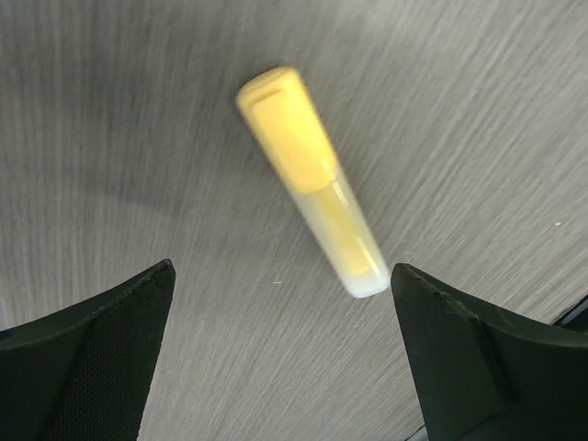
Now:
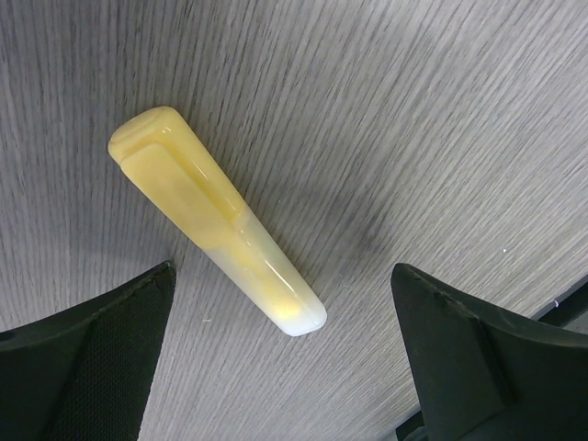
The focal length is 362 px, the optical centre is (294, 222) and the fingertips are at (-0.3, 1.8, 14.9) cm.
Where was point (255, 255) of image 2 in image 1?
[341, 207]
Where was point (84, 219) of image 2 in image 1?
[194, 170]
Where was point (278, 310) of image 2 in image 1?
[350, 267]
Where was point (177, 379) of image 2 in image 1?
[238, 347]
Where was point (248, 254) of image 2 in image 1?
[335, 205]
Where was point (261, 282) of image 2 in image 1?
[340, 235]
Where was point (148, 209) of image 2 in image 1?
[249, 164]
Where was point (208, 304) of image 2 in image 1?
[281, 264]
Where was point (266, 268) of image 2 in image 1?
[348, 221]
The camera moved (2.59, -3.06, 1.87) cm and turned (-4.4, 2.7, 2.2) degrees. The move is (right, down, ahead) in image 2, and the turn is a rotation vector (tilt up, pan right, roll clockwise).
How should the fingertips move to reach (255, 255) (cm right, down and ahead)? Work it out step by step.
Match in image 1: (341, 207)
Lens distortion: small
With the camera's turn undone = (341, 207) rotated by (4.4, -2.7, -2.2) degrees = (323, 178)
Disparity in y = 178 - 255 = -77 px
Pixels from centre = 178 - 222 = -44 px
Depth = (focal length · move down - pixels from centre · move ahead) / disparity = (362 · (-3.06) - (-44) · 1.87) / (-77) = (-1107.72 - (-82.28)) / (-77) = -1025.44 / (-77) = 13.3 cm
Right of the camera = (x - centre x) · depth / focal length = (255 - 294) · 13.3 / 362 = -1.4 cm
Down from the camera = (y - centre y) · depth / focal length = (255 - 222) · 13.3 / 362 = 1.2 cm
From the fingertips = (right, down, depth) - fingertips = (-1.4, 1.2, 13.3) - (-0.3, 1.8, 14.9) = (-1.1, -0.6, -1.6) cm
Between the fingers? maybe
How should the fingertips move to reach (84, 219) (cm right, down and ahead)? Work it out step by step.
Match in image 1: (194, 170)
Lens distortion: small
With the camera's turn undone = (194, 170) rotated by (4.4, -2.7, -2.2) degrees = (171, 145)
Disparity in x = 171 - 84 = 87 px
Pixels from centre = 171 - 294 = -123 px
Depth = (focal length · move right - pixels from centre · move ahead) / disparity = (362 · 2.59 - (-123) · 1.87) / 87 = (937.58 - (-230.01)) / 87 = 1167.59 / 87 = 13.4 cm
Right of the camera = (x - centre x) · depth / focal length = (84 - 294) · 13.4 / 362 = -7.8 cm
Down from the camera = (y - centre y) · depth / focal length = (219 - 222) · 13.4 / 362 = -0.1 cm
From the fingertips = (right, down, depth) - fingertips = (-7.8, -0.1, 13.4) - (-0.3, 1.8, 14.9) = (-7.5, -1.9, -1.5) cm
Between the fingers? no
